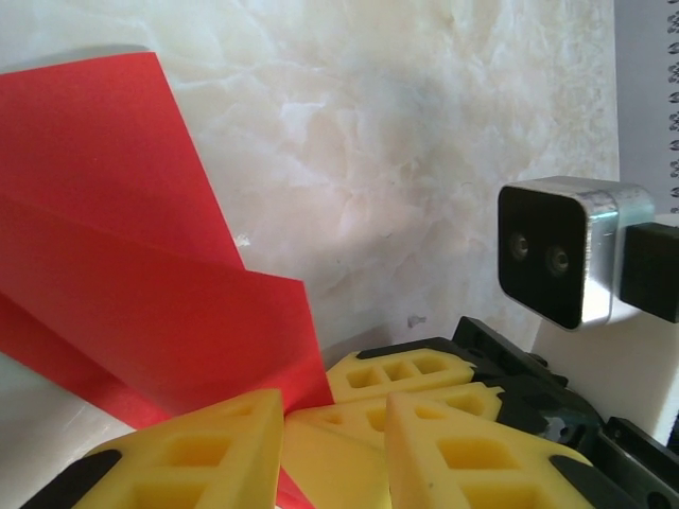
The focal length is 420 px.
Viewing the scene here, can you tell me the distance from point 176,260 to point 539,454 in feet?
0.30

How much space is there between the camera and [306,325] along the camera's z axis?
11.8 centimetres

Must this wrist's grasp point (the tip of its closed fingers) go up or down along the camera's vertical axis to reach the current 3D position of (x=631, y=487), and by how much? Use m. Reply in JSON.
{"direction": "down", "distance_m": 0.022}

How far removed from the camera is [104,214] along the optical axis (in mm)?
101

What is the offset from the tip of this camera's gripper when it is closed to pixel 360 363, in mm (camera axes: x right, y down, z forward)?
(8, 0, 41)

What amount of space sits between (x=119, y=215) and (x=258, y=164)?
45mm

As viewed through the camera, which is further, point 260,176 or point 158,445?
point 260,176

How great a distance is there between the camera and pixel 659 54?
1.596ft

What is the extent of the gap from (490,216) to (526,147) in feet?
0.25

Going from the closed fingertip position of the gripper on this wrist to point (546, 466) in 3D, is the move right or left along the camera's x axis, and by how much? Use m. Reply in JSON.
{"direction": "right", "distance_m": 0.031}

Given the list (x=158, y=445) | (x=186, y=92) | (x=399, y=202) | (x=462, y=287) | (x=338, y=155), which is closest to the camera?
(x=158, y=445)

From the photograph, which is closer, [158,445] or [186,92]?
[158,445]

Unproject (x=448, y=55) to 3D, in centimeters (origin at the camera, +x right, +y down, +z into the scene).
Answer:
(5.9, -10.4, 21.3)

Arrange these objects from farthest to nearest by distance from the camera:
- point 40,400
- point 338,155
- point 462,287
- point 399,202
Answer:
point 462,287 → point 399,202 → point 338,155 → point 40,400

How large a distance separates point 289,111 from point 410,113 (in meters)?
0.07

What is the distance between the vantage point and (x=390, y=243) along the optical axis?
180 mm

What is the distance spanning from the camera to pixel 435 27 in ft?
0.67

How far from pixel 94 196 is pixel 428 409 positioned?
0.293ft

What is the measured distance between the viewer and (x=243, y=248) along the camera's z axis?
0.13 meters

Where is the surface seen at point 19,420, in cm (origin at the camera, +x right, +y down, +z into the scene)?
(-6.8, 3.5, 9.0)

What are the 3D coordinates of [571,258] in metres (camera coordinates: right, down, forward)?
(0.062, 0.000, 0.109)

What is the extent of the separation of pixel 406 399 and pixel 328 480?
0.03 m

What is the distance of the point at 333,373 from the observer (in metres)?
0.13

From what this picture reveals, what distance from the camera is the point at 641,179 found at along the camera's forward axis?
52.4 centimetres

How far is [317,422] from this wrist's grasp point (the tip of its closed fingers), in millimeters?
17

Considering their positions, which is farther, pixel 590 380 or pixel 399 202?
pixel 399 202

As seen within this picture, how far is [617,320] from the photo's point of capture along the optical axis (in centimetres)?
11.1
